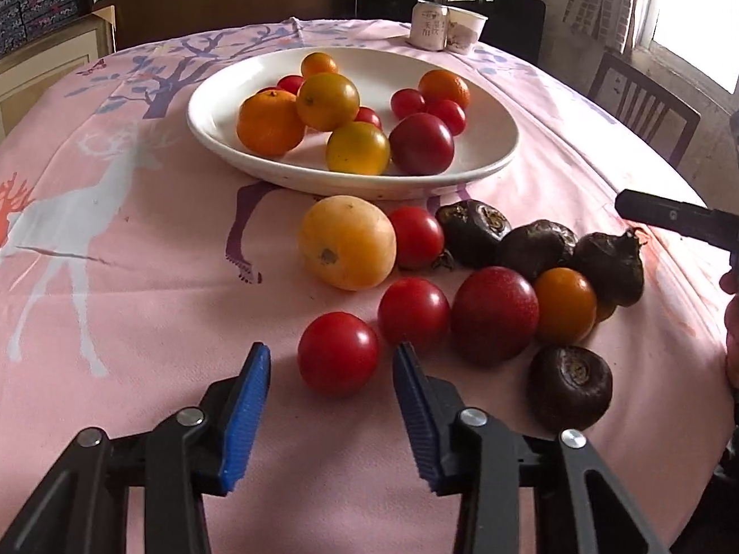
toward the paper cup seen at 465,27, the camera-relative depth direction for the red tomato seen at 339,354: farther
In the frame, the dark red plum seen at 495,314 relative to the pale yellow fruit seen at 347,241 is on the right.
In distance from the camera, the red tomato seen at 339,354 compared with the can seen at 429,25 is closer.
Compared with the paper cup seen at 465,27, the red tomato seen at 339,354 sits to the left in the photo.
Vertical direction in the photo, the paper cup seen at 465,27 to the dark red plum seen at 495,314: down.
